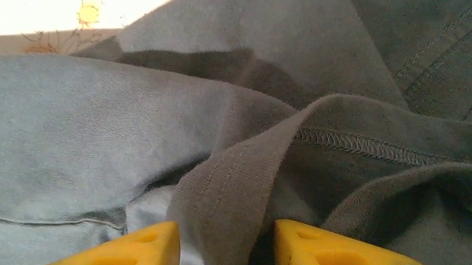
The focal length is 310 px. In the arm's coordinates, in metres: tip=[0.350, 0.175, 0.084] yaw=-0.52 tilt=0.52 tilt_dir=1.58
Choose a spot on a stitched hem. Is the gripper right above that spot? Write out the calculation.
Stitched hem: at (354, 143)
Spot straight below the gripper: (226, 234)
Offset right in the image: about 0.041 m
Offset up in the image: about 0.026 m
Image right, in the arm's axes = (cos(yaw), sin(yaw)) = (cos(-0.52), sin(-0.52)) = (0.868, -0.497)
Image up, in the arm's axes = (-sin(yaw), cos(yaw)) = (0.497, 0.868)
Move = offset right * image right + offset up * image up = 0.041 * (0.868, -0.497) + 0.026 * (0.497, 0.868) = (0.049, 0.002) m
New position = tip + move = (0.350, 0.175) + (0.049, 0.002) = (0.399, 0.177) m
Length of the move = sqrt(0.049^2 + 0.002^2) = 0.049 m
Lined up (within 0.02 m)? 0.049 >= 0.02, so no
